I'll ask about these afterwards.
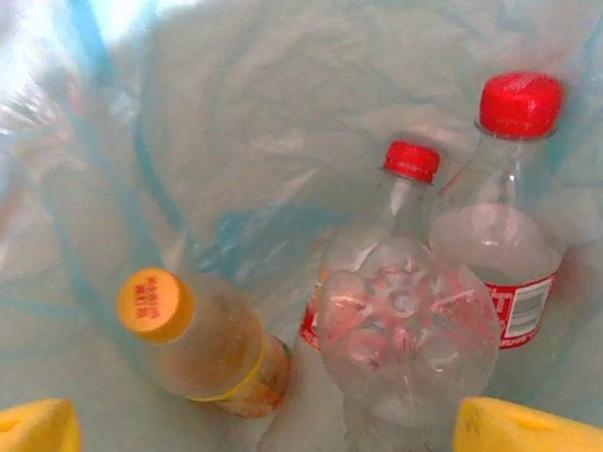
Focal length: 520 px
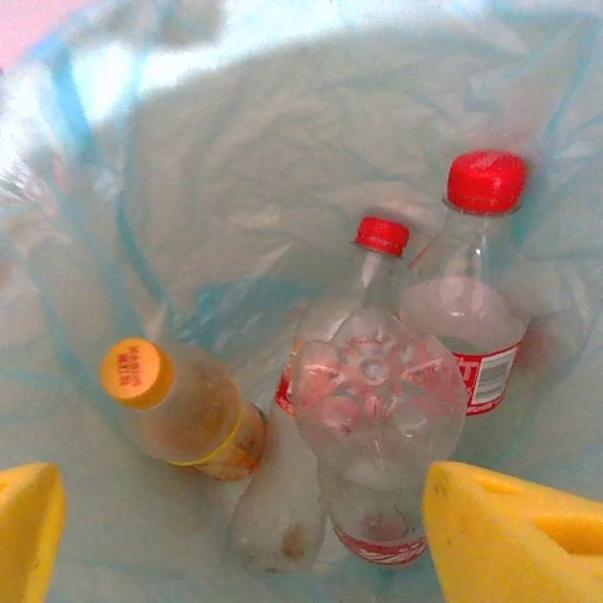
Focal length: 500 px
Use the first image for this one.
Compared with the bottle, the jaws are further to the right in the image.
